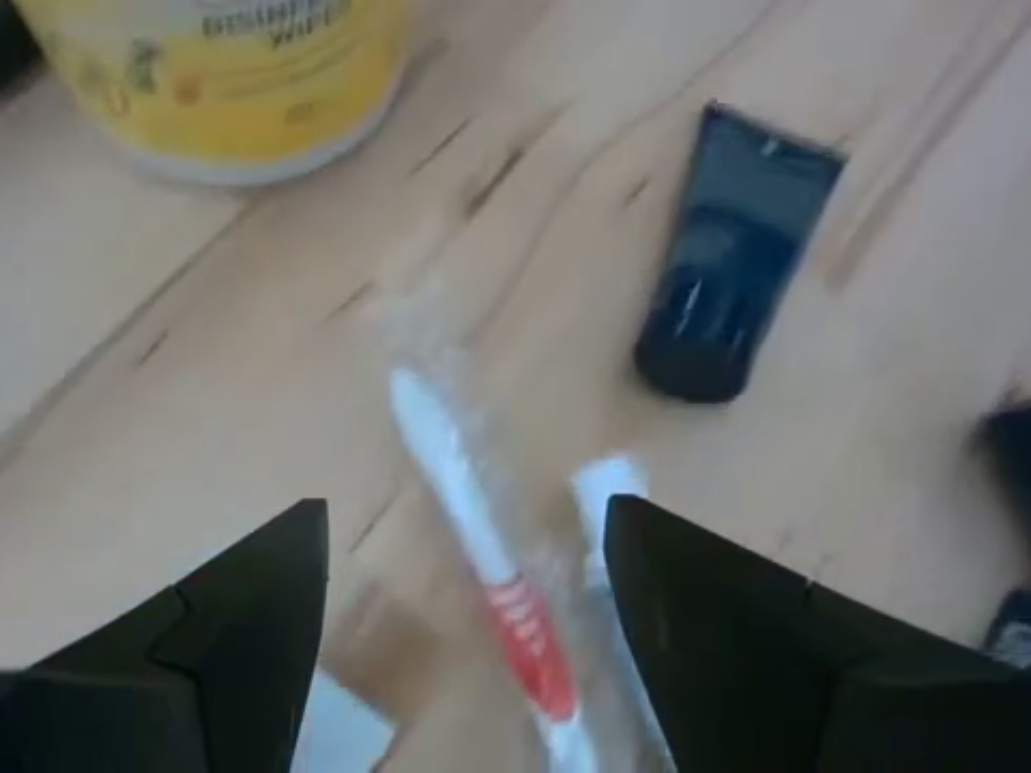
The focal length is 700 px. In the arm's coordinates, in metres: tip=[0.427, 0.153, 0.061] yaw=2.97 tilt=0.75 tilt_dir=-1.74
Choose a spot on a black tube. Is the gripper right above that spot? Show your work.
Black tube: pixel (733, 312)
Where the gripper would land: (455, 579)
Offset right in the picture ~ 0.069 m
Offset up in the picture ~ 0.061 m
Picture right, in the arm's axes = (cos(yaw), sin(yaw)) = (cos(2.97), sin(2.97)) = (-0.985, 0.171)
Picture up, in the arm's axes = (-sin(yaw), cos(yaw)) = (-0.171, -0.985)
Move = offset right * picture right + offset up * picture up = 0.069 * (-0.985, 0.171) + 0.061 * (-0.171, -0.985) = (-0.078, -0.048) m
Goal = tip + move = (0.427, 0.153) + (-0.078, -0.048) = (0.349, 0.105) m
Length of the move = sqrt((-0.078)**2 + (-0.048)**2) = 0.092 m
Lined up (within 0.02 m)? 0.092 >= 0.02, so no
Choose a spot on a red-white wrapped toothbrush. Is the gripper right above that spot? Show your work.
Red-white wrapped toothbrush: pixel (460, 527)
Where the gripper would land: (455, 579)
Offset right in the picture ~ 0.002 m
Offset up in the picture ~ 0.013 m
Picture right, in the arm's axes = (cos(yaw), sin(yaw)) = (cos(2.97), sin(2.97)) = (-0.985, 0.171)
Picture up, in the arm's axes = (-sin(yaw), cos(yaw)) = (-0.171, -0.985)
Move = offset right * picture right + offset up * picture up = 0.002 * (-0.985, 0.171) + 0.013 * (-0.171, -0.985) = (-0.004, -0.012) m
Goal = tip + move = (0.427, 0.153) + (-0.004, -0.012) = (0.423, 0.141) m
Length of the move = sqrt((-0.004)**2 + (-0.012)**2) = 0.013 m
Lined up (within 0.02 m)? 0.013 < 0.02, so yes
